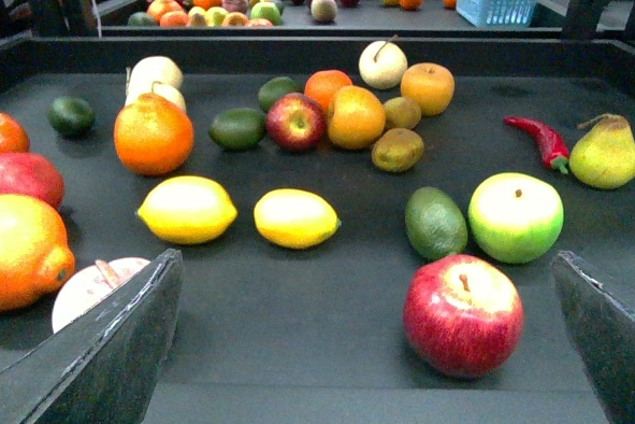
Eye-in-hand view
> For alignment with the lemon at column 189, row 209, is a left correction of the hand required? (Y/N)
Y
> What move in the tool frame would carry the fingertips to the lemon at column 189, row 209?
left: 5.7 inches, down: 6.9 inches, forward: 10.6 inches
